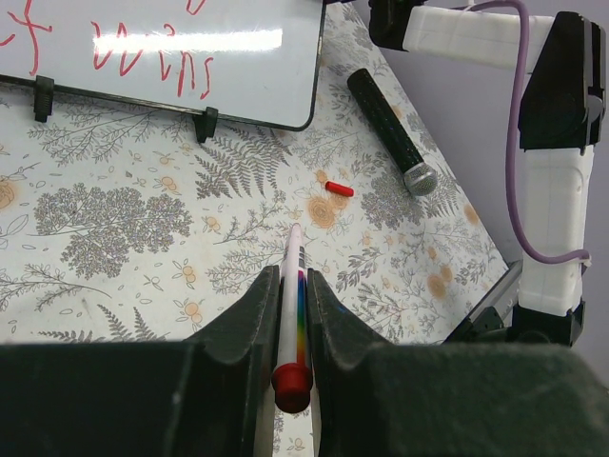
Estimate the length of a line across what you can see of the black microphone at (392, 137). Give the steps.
Physical size: about 23.0 cm
Edges: (351, 75), (430, 192)
Size in the image = sqrt((430 - 351)^2 + (192 - 75)^2) = 141 px
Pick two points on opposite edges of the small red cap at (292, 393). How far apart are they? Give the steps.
Physical size: about 1.1 cm
Edges: (292, 363), (292, 412)
Size in the image = 412 - 363 = 49 px
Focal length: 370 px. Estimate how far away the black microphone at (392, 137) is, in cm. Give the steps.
Depth = focal length * physical size / size in the image = 370 * 23.0 / 141 = 60.4 cm
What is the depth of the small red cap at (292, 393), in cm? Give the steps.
Depth = focal length * physical size / size in the image = 370 * 1.1 / 49 = 8.3 cm
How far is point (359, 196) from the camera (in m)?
0.538
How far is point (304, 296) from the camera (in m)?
0.129
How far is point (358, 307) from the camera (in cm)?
45.6
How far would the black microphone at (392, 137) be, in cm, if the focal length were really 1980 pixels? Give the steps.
Depth = focal length * physical size / size in the image = 1980 * 23.0 / 141 = 323.0 cm
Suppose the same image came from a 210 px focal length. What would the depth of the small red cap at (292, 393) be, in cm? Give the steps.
Depth = focal length * physical size / size in the image = 210 * 1.1 / 49 = 4.7 cm
